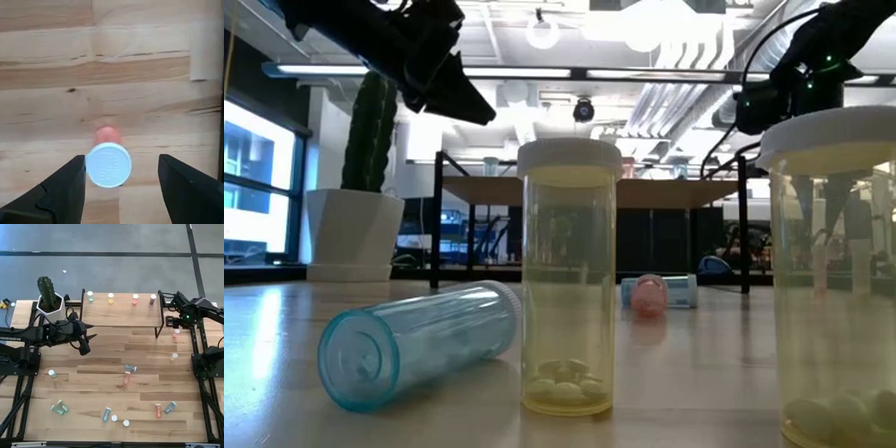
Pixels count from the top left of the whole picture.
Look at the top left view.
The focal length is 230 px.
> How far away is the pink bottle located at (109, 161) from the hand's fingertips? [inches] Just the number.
0.7
